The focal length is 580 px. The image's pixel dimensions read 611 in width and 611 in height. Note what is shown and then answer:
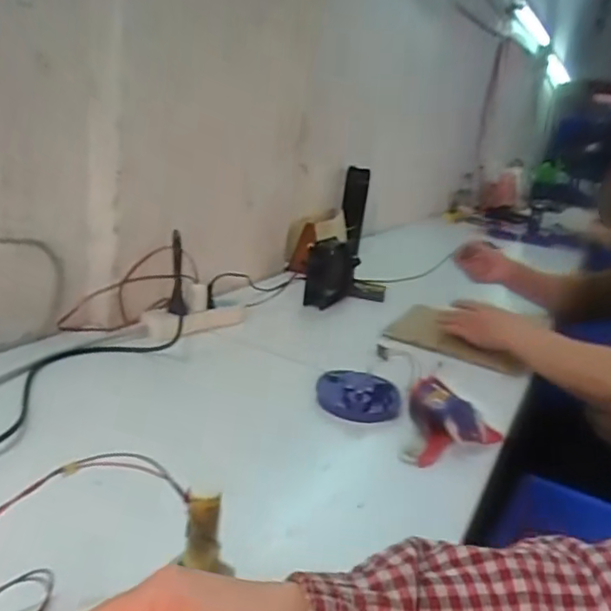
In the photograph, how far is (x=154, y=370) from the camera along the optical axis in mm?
721

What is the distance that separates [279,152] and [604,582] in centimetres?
96.1

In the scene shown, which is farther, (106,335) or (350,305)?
(350,305)

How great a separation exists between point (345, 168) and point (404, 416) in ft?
2.922

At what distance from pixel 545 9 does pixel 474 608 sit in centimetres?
260.3

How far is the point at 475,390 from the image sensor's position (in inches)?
33.20

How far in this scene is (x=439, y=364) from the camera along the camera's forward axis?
2.863 ft

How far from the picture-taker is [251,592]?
26.2 cm

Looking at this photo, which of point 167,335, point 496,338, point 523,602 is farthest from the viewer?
point 496,338

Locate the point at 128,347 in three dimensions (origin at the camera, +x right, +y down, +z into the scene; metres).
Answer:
(-0.241, 0.057, 0.783)

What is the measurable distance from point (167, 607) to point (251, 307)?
71.8cm

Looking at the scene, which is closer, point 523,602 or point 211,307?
point 523,602

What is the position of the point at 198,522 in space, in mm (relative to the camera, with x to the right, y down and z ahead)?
(-71, 145, 383)

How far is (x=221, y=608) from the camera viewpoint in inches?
9.84

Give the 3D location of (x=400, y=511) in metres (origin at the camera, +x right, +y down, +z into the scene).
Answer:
(0.106, 0.229, 0.640)

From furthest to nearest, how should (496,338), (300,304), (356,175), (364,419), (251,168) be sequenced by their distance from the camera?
(356,175), (251,168), (300,304), (496,338), (364,419)

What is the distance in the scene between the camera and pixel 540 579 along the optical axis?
0.294 m

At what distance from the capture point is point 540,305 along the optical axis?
1.223 meters

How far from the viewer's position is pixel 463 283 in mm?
1144

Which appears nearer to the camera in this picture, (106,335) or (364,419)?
(364,419)

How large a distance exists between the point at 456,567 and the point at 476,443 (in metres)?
0.369

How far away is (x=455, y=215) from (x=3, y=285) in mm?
1616

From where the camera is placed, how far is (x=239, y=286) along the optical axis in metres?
1.035
